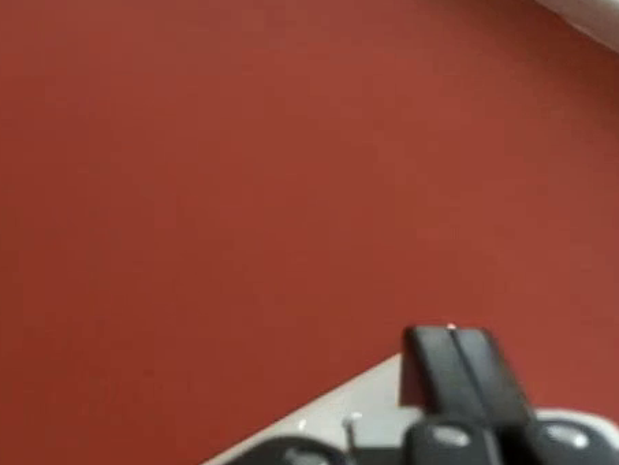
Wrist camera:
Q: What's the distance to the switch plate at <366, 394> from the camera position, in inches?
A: 10.8 inches
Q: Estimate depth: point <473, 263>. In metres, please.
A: 0.302 metres
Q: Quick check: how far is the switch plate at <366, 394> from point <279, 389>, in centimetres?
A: 2.6 centimetres
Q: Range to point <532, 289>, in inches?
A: 11.4 inches
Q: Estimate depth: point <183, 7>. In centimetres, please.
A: 42.9 centimetres
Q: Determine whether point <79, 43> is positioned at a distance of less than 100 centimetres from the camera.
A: Yes
